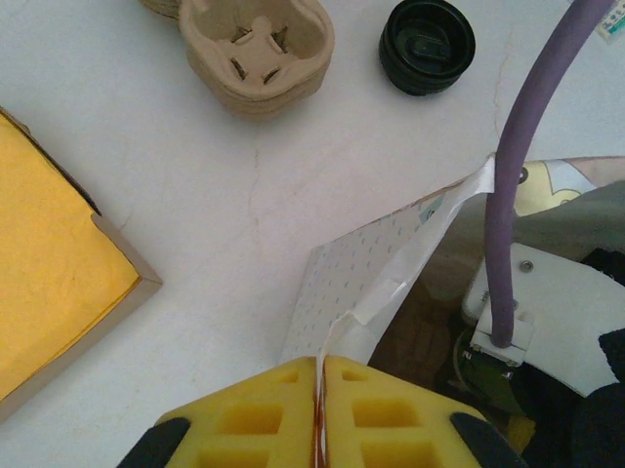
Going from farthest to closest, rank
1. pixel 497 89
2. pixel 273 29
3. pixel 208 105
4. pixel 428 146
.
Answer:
pixel 497 89, pixel 428 146, pixel 208 105, pixel 273 29

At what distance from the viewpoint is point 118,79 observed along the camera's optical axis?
351 mm

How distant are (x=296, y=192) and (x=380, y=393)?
0.295 metres

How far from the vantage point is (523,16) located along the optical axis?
44.0 centimetres

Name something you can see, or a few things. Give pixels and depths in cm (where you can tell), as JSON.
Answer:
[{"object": "white strip", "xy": [376, 297], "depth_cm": 10.4}, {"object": "yellow-lined box", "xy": [49, 283], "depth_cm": 28.8}, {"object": "purple cable", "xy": [508, 195]}]

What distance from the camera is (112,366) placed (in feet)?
1.002

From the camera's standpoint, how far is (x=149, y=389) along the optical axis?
30.7cm

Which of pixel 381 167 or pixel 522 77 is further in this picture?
pixel 522 77

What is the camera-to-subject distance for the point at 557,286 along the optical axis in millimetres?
171

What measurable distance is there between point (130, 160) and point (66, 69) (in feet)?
0.342

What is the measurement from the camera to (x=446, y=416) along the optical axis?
6.3 centimetres

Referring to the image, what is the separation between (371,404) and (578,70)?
520 mm

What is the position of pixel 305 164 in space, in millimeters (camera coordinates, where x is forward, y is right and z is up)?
(363, -7, 65)

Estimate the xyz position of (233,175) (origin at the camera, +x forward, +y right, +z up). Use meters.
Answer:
(0.350, -0.072, 0.052)

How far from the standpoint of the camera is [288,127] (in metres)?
0.368

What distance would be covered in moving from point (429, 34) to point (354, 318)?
37.4 cm

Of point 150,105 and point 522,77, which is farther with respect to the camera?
point 522,77

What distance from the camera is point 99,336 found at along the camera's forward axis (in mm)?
294
